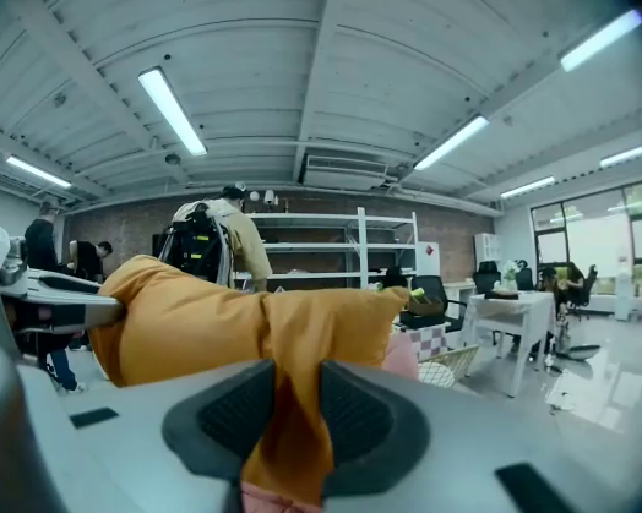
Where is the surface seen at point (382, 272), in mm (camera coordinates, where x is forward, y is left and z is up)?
(2728, -928, -233)

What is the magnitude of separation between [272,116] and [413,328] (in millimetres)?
2487

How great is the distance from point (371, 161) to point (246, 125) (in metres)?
1.83

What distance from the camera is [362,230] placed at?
2.63 m

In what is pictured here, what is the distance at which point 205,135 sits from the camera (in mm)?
1870

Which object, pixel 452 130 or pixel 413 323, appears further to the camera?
pixel 452 130

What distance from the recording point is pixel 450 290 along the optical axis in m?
3.19

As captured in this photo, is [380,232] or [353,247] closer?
[353,247]

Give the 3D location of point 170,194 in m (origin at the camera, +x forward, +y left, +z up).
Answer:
(2.446, 2.470, 1.090)

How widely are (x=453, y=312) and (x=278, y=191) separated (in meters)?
3.89

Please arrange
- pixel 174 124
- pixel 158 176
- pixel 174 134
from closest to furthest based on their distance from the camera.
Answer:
1. pixel 174 124
2. pixel 174 134
3. pixel 158 176

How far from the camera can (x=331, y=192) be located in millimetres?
3167

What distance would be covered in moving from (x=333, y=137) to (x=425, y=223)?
8.669ft

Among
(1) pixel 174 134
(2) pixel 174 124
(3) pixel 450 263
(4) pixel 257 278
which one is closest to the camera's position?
(4) pixel 257 278

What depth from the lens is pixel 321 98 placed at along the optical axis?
1.64 meters

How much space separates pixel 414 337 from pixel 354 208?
2680 mm

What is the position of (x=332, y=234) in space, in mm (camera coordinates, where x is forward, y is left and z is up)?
(3159, -201, 376)

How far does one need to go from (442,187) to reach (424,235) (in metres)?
1.27

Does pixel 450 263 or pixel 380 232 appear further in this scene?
pixel 450 263

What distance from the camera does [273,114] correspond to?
1789 millimetres

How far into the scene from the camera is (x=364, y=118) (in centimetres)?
194.6

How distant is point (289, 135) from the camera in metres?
2.18

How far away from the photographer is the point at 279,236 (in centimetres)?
293.4
